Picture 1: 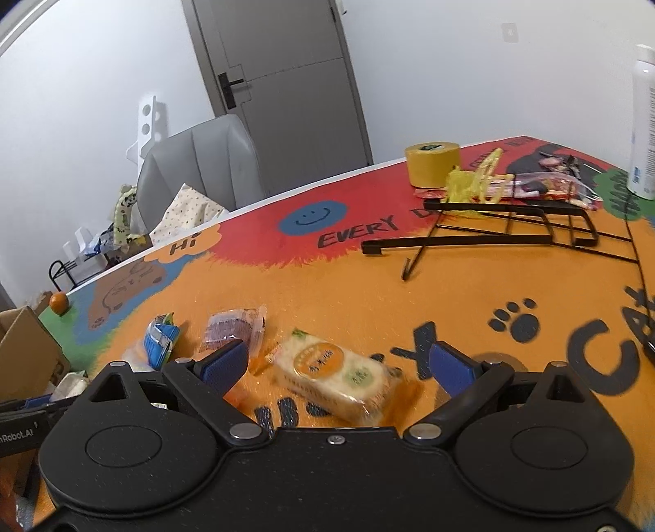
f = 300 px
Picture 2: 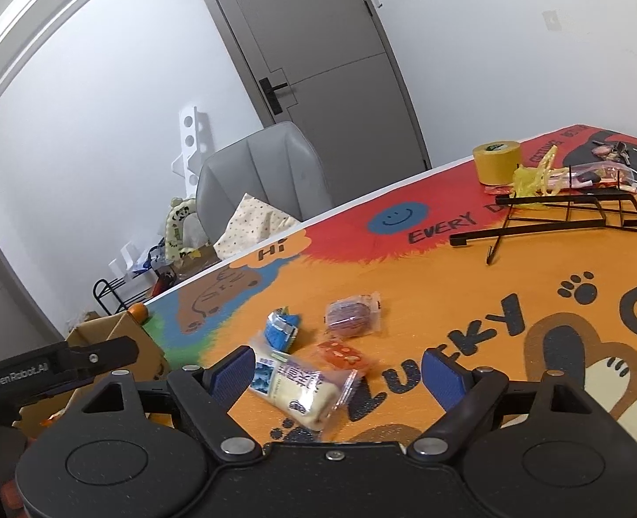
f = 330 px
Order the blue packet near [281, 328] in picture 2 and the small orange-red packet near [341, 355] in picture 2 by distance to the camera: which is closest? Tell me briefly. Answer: The small orange-red packet is in front.
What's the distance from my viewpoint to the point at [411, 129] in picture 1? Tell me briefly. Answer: The camera is 126.9 cm from the point at [411, 129] in picture 1.
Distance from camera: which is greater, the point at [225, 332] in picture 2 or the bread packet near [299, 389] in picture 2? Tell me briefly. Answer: Farther: the point at [225, 332] in picture 2
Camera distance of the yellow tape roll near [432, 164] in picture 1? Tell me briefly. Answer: 38.3 cm, roughly.
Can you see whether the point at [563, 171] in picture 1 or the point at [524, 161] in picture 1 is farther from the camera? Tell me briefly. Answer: Looks like the point at [524, 161] in picture 1.
